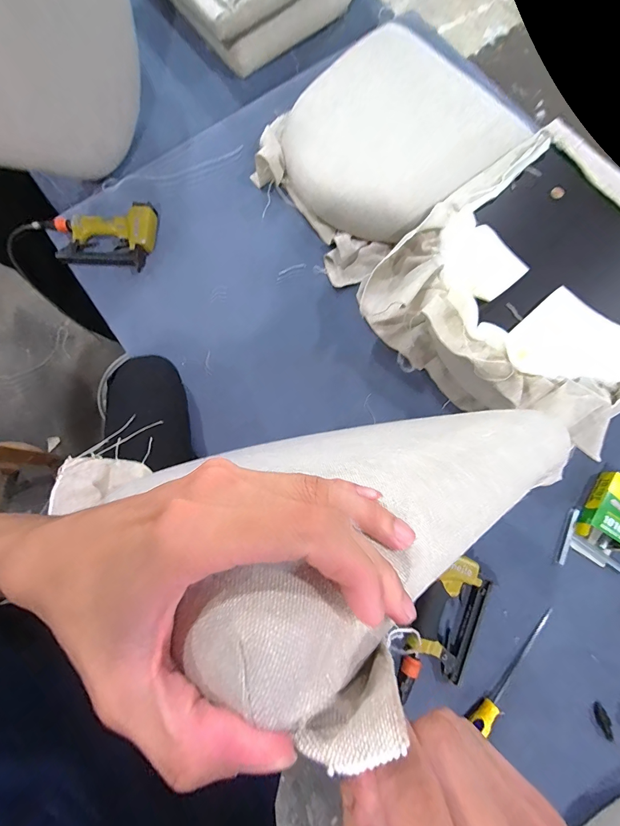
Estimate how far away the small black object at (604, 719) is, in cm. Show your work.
Edge pixels: (595, 701), (611, 742)
Real size ≈ 7.2 cm
Apparent size = sqrt((611 - 595)^2 + (742 - 701)^2) = 44 px
Focal length ≈ 350 px
Distance from the camera = focal length * real size / apparent size = 350 * 7.2 / 44 = 57.3 cm
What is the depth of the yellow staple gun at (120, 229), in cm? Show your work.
Edge pixels: (56, 253), (157, 235)
Real size ≈ 21.8 cm
Apparent size = sqrt((157 - 56)^2 + (253 - 235)^2) = 103 px
Distance from the camera = focal length * real size / apparent size = 350 * 21.8 / 103 = 74.1 cm
